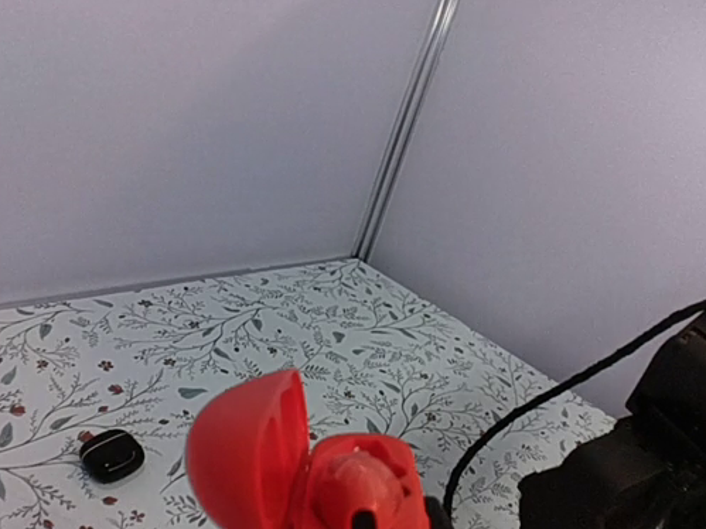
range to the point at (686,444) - 0.22 metres
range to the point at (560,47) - 0.74 metres
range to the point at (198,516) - 0.34 metres
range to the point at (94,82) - 0.48 metres
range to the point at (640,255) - 0.70 metres
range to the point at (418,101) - 0.93 metres
